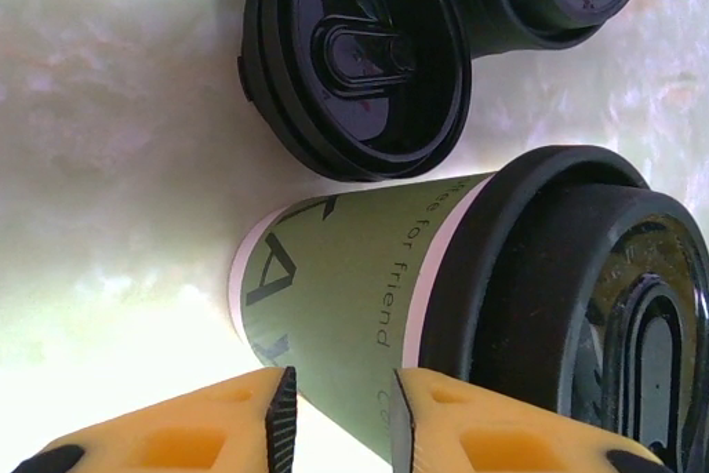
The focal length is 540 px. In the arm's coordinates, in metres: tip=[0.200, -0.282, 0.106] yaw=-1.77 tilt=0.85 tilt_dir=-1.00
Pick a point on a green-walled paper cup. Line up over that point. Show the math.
Green-walled paper cup: at (546, 280)
Where the gripper would land: (152, 293)
Offset right in the picture ≈ 0.027 m
Offset up in the picture ≈ 0.015 m
Picture right, in the arm's axes = (cos(yaw), sin(yaw)) = (cos(-1.77), sin(-1.77)) = (-0.198, -0.980)
Picture up, in the arm's axes = (-sin(yaw), cos(yaw)) = (0.980, -0.198)
Move = offset right × picture right + offset up × picture up = 0.027 × (-0.198, -0.980) + 0.015 × (0.980, -0.198) = (0.009, -0.029) m
Target = tip + move = (0.200, -0.282) + (0.009, -0.029) = (0.209, -0.311) m
Distance to move = √(0.009² + (-0.029)²) = 0.030 m
Lined up to begin with (within 0.02 m)? 0.030 ≥ 0.02, so no
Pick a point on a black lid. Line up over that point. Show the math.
Black lid: at (356, 62)
Where the gripper would land: (152, 293)
Offset right in the picture ≈ 0.062 m
Offset up in the picture ≈ 0.079 m
Picture right, in the arm's axes = (cos(yaw), sin(yaw)) = (cos(-1.77), sin(-1.77)) = (-0.198, -0.980)
Picture up, in the arm's axes = (-sin(yaw), cos(yaw)) = (0.980, -0.198)
Move = offset right × picture right + offset up × picture up = 0.062 × (-0.198, -0.980) + 0.079 × (0.980, -0.198) = (0.065, -0.076) m
Target = tip + move = (0.200, -0.282) + (0.065, -0.076) = (0.265, -0.358) m
Distance to move = √(0.065² + (-0.076)²) = 0.100 m
Lined up to begin with (within 0.02 m)? 0.100 ≥ 0.02, so no
